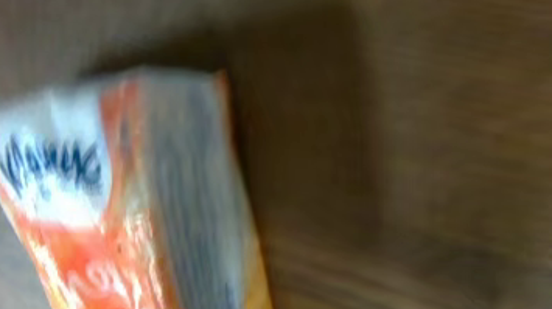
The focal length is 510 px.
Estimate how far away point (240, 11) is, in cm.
9.8
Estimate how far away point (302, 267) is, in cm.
11.7
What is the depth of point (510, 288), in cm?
10.0
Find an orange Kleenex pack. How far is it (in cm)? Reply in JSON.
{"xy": [103, 159], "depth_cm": 9.2}
